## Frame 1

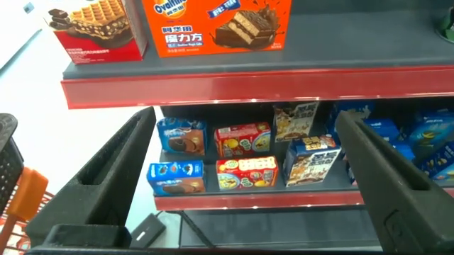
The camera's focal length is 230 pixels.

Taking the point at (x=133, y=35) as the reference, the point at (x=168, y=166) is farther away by 0.263 m.
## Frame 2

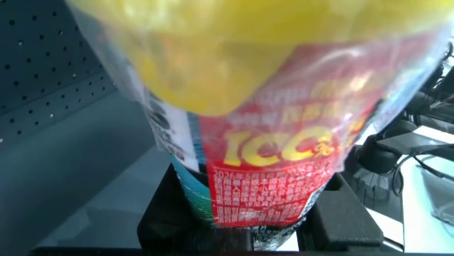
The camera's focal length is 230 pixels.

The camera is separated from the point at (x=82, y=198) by 0.297 m.
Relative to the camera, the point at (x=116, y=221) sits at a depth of 0.289 m.
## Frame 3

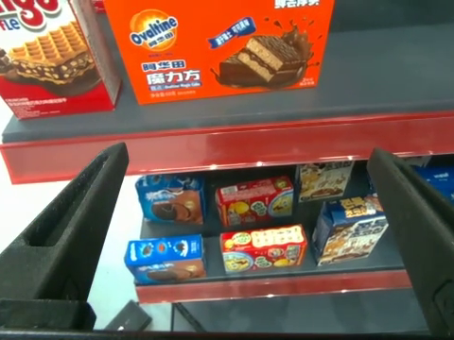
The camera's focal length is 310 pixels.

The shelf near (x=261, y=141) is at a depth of 0.267 m.
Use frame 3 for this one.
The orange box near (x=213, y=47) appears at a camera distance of 0.247 m.
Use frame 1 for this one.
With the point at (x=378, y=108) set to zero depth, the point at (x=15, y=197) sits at -0.302 m.
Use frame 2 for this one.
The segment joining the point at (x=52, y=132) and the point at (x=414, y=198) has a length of 0.834 m.
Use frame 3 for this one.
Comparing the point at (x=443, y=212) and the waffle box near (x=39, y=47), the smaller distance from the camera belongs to the point at (x=443, y=212).
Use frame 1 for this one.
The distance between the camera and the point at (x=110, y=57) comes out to 0.293 m.
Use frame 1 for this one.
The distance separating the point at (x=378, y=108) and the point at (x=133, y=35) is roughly 0.633 m.
